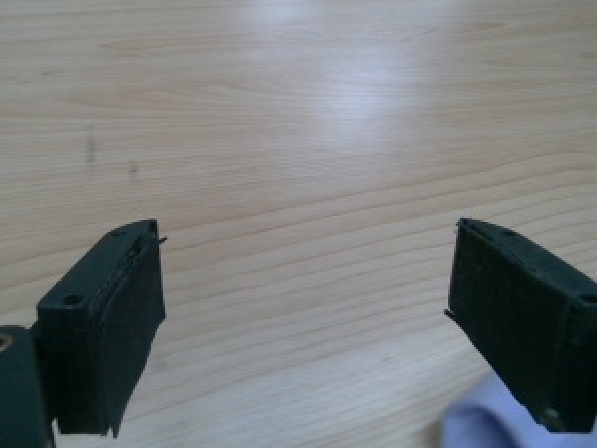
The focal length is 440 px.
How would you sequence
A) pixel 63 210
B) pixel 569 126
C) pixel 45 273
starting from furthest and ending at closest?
pixel 569 126
pixel 63 210
pixel 45 273

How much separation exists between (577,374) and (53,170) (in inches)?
8.55

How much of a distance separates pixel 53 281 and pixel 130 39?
18.9cm

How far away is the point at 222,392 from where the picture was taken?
6.12 inches

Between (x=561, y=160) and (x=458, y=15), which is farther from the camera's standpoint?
(x=458, y=15)

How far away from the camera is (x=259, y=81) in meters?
0.28

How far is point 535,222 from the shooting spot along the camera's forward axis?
0.24 m

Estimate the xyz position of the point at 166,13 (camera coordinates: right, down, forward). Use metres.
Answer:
(-0.098, -0.155, 0.314)

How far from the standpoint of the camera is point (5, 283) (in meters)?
0.17

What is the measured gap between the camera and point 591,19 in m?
0.41

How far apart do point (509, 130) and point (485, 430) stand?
0.20 metres

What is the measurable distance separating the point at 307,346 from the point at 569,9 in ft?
1.41

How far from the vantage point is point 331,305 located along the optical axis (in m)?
0.18

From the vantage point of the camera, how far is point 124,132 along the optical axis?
0.753ft

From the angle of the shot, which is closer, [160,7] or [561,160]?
[561,160]

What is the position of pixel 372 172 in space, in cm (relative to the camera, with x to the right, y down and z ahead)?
(3.9, -2.8, 24.1)

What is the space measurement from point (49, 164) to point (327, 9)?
0.829 feet

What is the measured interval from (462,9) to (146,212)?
0.34 metres

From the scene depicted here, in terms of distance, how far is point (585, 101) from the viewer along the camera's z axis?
1.054 feet

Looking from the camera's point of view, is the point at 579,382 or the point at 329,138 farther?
the point at 329,138

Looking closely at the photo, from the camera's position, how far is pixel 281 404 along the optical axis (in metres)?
0.16

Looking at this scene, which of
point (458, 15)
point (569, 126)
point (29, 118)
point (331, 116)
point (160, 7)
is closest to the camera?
point (29, 118)

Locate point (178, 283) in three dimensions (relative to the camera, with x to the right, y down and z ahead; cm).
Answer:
(-5.0, 2.5, 18.0)
